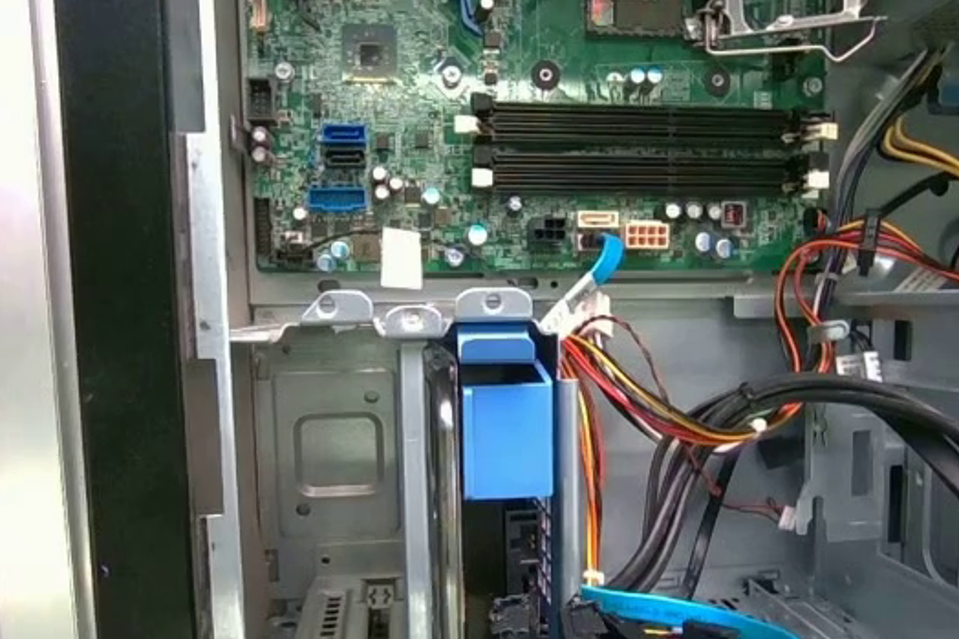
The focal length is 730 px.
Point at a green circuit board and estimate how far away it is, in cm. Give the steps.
Location: (372, 48)
Endpoints: (246, 96), (822, 96)
Size in the image = 822 - 246 = 576 px
True size: about 24.5 cm
Depth = focal length * true size / size in the image = 730 * 24.5 / 576 = 31.1 cm
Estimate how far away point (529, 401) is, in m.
0.166
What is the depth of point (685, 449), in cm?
27.7
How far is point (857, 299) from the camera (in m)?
0.293
